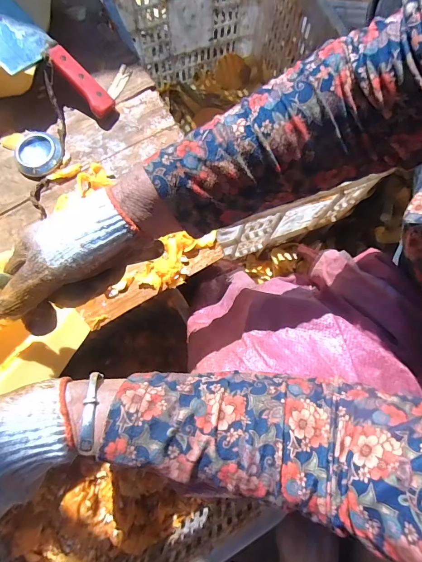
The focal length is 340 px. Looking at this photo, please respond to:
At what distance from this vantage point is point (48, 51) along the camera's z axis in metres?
0.424

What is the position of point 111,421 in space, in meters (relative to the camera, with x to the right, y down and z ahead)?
(-0.066, 0.093, 0.225)

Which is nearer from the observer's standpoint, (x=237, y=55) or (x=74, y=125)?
(x=74, y=125)

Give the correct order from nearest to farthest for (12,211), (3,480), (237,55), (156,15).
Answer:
(3,480)
(12,211)
(156,15)
(237,55)

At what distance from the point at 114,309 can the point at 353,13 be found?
0.628m

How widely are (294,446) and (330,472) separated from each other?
27 mm

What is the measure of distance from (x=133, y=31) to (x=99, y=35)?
223 mm

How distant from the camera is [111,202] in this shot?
9.79 inches

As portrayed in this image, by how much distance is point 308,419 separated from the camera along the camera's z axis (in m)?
0.249

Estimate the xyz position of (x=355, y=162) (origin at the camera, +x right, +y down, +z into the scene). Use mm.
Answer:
(114, -94, 270)

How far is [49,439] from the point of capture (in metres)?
0.212

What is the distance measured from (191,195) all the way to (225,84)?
702 millimetres

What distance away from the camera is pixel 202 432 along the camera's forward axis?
23.6cm

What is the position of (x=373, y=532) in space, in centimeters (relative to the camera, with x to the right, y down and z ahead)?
(9.8, 15.2, 20.5)

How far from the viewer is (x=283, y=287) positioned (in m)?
0.443

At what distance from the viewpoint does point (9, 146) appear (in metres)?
0.443

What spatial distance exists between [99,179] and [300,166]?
0.881 feet

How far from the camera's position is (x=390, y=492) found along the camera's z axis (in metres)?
0.195

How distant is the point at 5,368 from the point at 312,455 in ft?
0.827

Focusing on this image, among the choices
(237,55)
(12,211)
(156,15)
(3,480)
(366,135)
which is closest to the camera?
(3,480)

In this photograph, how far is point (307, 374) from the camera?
1.066 ft

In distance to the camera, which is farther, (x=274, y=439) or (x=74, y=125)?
(x=74, y=125)
